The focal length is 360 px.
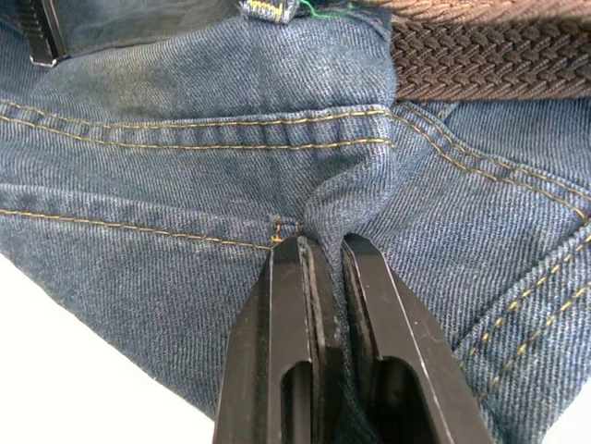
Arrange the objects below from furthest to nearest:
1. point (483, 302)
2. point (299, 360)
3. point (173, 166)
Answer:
point (173, 166) → point (483, 302) → point (299, 360)

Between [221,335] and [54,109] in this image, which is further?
[54,109]

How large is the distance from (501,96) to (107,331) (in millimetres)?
137

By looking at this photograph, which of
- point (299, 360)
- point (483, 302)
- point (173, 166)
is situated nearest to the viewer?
point (299, 360)

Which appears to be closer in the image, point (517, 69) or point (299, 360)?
point (299, 360)

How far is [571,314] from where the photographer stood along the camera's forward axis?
0.256 feet

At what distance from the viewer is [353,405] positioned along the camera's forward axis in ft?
0.223

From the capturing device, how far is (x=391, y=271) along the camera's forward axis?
0.073 metres

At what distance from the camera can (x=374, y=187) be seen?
0.313 feet

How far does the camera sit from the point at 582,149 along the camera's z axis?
107mm

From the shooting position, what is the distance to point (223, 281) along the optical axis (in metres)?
0.097

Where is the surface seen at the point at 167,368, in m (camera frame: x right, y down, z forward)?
(-0.032, 0.039, 0.092)

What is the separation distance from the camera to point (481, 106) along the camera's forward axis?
0.118 meters

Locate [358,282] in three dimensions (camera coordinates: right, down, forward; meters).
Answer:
(0.013, 0.013, 0.072)

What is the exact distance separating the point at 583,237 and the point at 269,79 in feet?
0.305

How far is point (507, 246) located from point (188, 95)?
0.103m

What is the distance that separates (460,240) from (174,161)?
0.294 feet

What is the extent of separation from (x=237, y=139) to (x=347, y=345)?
0.068 meters

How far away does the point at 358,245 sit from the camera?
0.082 metres

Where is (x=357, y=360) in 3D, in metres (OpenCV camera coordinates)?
(0.012, 0.027, 0.067)

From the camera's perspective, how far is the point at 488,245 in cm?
9.4
